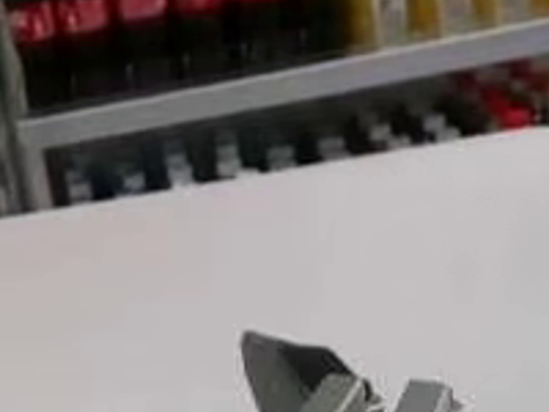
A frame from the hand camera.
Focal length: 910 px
Between pixel column 306, row 78 and pixel column 336, row 116, the one more in the foreground is pixel column 306, row 78.
Pixel column 382, row 265 lies at a distance from pixel column 531, row 188 of about 118 mm.
Pixel column 382, row 265 appears at a camera distance of 505 mm.
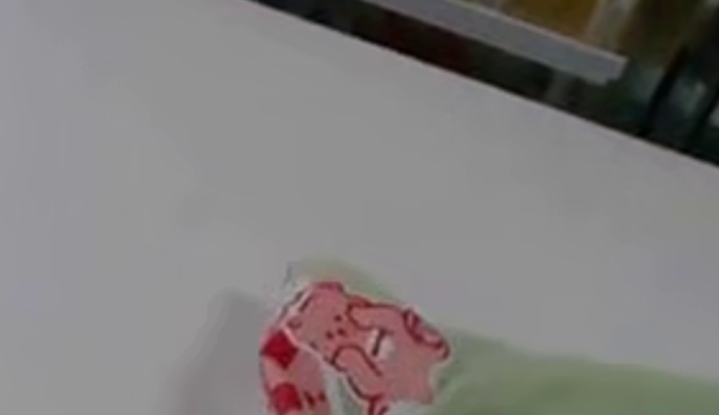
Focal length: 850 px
Between pixel column 113, row 354 and pixel column 49, row 224, the one more in the foreground is pixel column 113, row 354.
Pixel column 405, row 252 lies at a distance from pixel column 126, row 370 of about 146 mm.
Pixel column 405, row 252 appears at a camera distance of 351 mm.
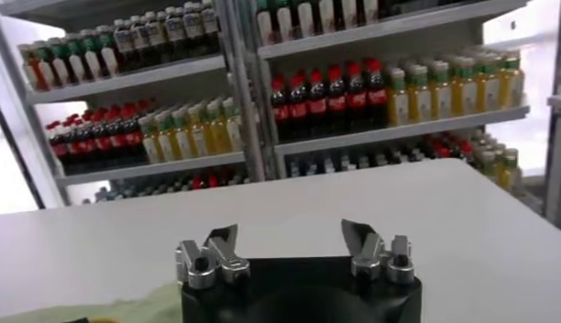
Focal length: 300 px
Between pixel column 331, row 210 and pixel column 299, row 96, the one more in the foreground is pixel column 331, row 210.
Pixel column 291, row 139 lies at a distance from pixel column 547, row 204 of about 878 mm.
Pixel column 267, row 141 appears at a camera distance of 1127 mm.
